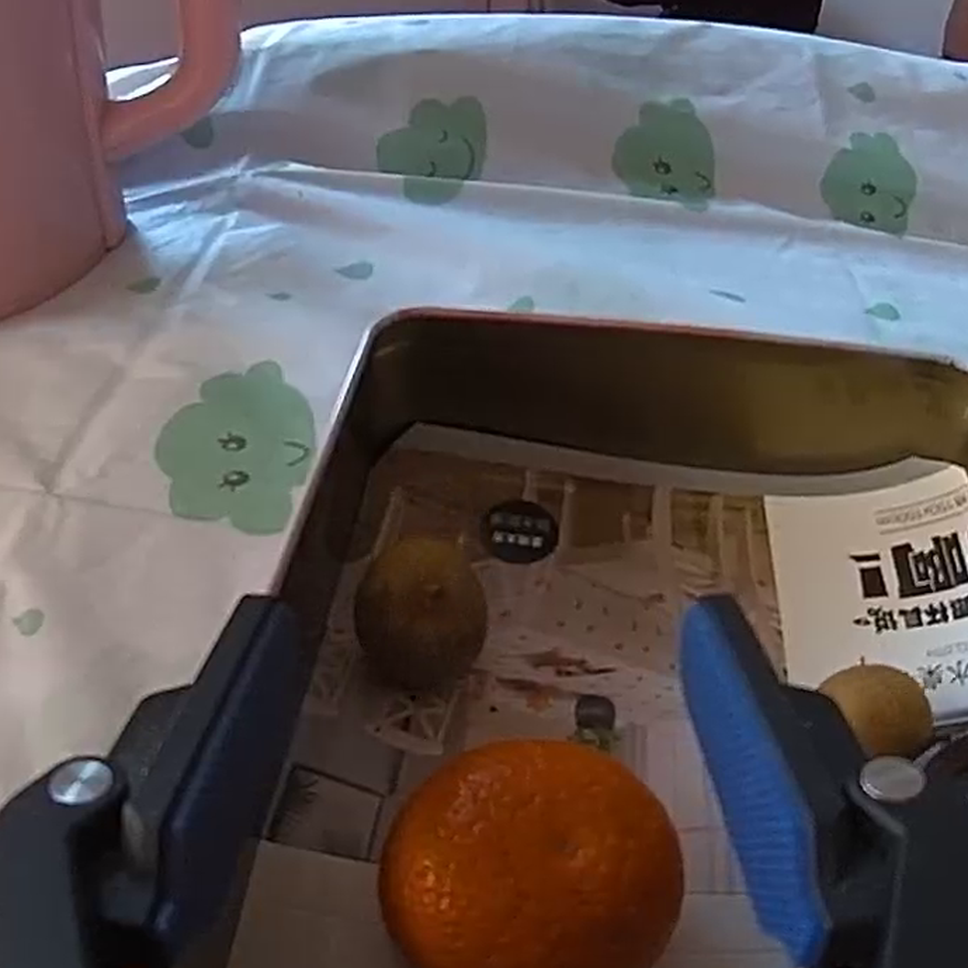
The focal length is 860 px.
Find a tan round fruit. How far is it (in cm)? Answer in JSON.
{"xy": [419, 604], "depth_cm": 16.0}
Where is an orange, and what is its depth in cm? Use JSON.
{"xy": [527, 884], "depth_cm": 10.2}
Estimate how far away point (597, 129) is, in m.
0.346
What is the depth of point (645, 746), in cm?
15.7
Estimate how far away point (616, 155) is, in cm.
34.6
